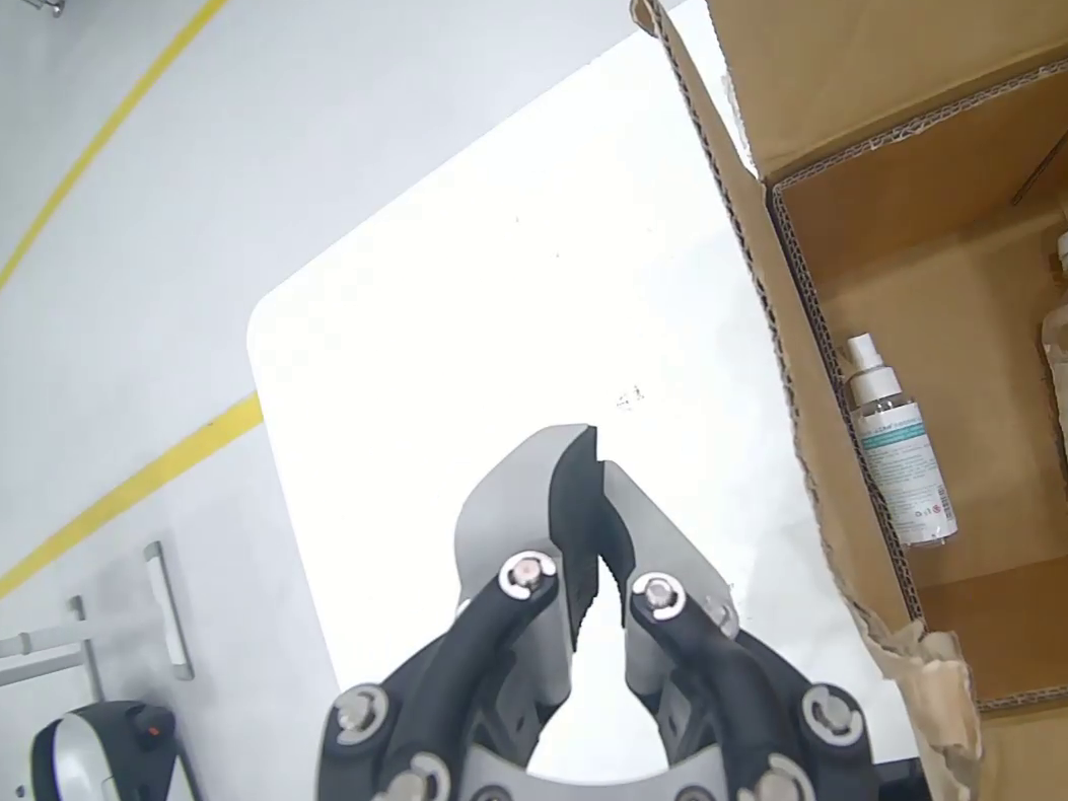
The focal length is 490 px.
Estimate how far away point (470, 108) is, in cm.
112.9
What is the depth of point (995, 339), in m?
0.301
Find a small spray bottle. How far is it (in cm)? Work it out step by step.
Pixel: (894, 442)
Edge pixels: (859, 336), (929, 544)
Apparent size = √((929 - 859)² + (544 - 336)²) = 219 px
Real size ≈ 13.8 cm
Depth = focal length × real size / apparent size = 490 × 13.8 / 219 = 30.9 cm
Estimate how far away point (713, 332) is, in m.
0.372
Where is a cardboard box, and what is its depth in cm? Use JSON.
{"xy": [943, 100], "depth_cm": 18.1}
